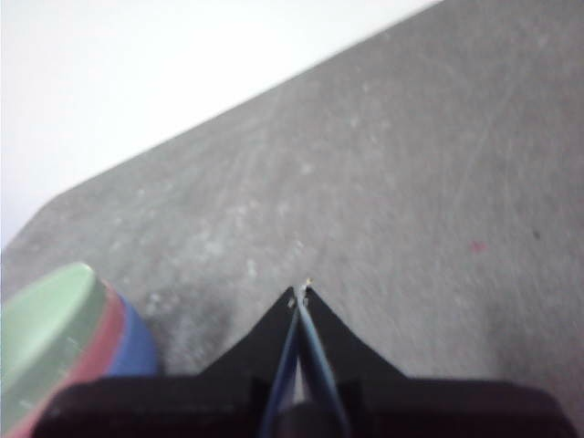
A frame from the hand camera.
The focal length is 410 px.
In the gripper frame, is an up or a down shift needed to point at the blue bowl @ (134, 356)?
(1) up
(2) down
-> (2) down
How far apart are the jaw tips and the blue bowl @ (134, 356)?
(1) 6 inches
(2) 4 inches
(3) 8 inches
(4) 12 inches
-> (3) 8 inches
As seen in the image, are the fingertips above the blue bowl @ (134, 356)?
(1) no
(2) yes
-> (2) yes
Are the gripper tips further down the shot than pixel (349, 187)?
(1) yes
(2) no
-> (1) yes
